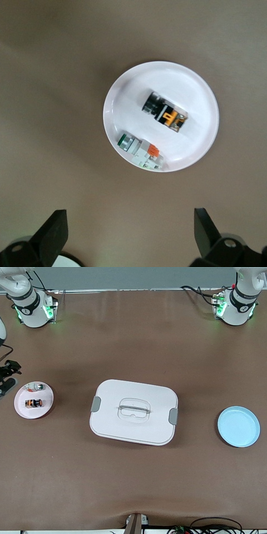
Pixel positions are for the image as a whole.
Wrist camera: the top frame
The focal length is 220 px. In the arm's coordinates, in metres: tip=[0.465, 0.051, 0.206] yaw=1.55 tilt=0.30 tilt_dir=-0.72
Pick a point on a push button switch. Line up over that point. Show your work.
Push button switch: pixel (140, 151)
Where the gripper would land: (161, 127)
Offset right in the picture ≈ -0.030 m
Offset up in the picture ≈ -0.034 m
Picture right, in the arm's axes = (cos(yaw), sin(yaw)) = (cos(1.55), sin(1.55)) = (0.021, 1.000)
Picture up, in the arm's axes = (-sin(yaw), cos(yaw)) = (-1.000, 0.021)
Move = offset right · picture right + offset up · picture up = -0.030 · (0.021, 1.000) + (-0.034) · (-1.000, 0.021) = (0.033, -0.031) m
Target = tip + move = (0.465, 0.051) + (0.033, -0.031) = (0.498, 0.020) m
Length of the move = √(0.033² + (-0.031)²) = 0.045 m
Lined up to begin with (within 0.02 m)? 0.045 ≥ 0.02, so no
